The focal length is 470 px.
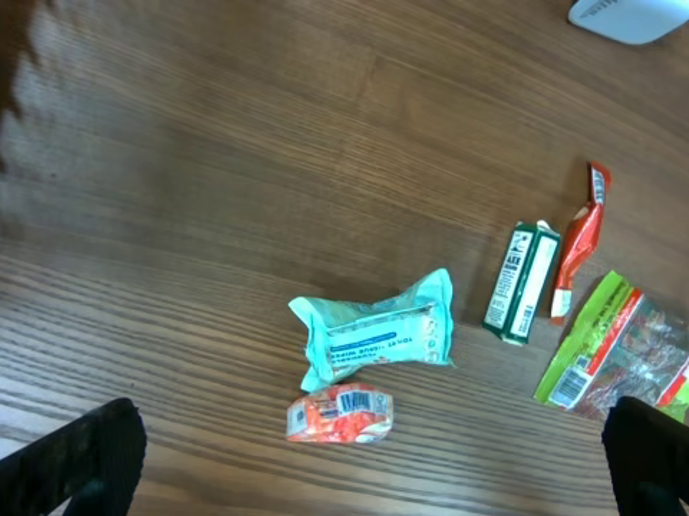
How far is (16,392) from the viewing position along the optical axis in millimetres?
332

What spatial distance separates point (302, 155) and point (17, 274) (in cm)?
20.7

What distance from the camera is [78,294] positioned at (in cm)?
33.2

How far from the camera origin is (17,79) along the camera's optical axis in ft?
1.02

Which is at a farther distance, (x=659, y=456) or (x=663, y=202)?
(x=663, y=202)

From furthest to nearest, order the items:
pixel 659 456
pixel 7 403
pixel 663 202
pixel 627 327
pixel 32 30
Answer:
pixel 663 202, pixel 627 327, pixel 7 403, pixel 32 30, pixel 659 456

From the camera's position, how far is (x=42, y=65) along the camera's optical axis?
12.27 inches

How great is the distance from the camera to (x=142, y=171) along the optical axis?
331 mm

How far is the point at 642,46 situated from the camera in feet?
1.31

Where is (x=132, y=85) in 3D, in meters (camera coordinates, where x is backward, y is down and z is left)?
(-0.324, -0.117, 0.142)

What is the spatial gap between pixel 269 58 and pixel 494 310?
265mm

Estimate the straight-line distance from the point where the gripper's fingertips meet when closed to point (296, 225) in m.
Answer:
0.27

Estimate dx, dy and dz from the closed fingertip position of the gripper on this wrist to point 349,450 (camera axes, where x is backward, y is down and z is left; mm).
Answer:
(-293, 127, 1)

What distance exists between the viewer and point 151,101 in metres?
0.33

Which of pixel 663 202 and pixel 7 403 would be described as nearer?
pixel 7 403

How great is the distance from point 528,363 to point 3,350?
40.9cm

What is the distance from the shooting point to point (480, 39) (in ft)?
1.21

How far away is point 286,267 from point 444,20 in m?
0.23

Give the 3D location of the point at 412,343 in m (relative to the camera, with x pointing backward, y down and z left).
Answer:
(-0.340, 0.063, -0.051)

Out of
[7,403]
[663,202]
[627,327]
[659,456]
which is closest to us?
[659,456]

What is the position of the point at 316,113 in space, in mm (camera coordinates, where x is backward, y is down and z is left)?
(-350, -108, 20)

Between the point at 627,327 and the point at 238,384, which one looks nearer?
the point at 238,384

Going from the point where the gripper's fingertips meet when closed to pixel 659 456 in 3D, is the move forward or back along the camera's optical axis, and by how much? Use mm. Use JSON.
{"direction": "back", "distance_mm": 21}

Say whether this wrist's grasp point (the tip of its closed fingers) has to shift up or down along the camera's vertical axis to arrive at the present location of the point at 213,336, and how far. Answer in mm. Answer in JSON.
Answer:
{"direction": "down", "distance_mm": 24}

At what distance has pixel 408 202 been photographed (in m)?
0.37

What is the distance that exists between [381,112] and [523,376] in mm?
266

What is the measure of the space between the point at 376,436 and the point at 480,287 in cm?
15.2
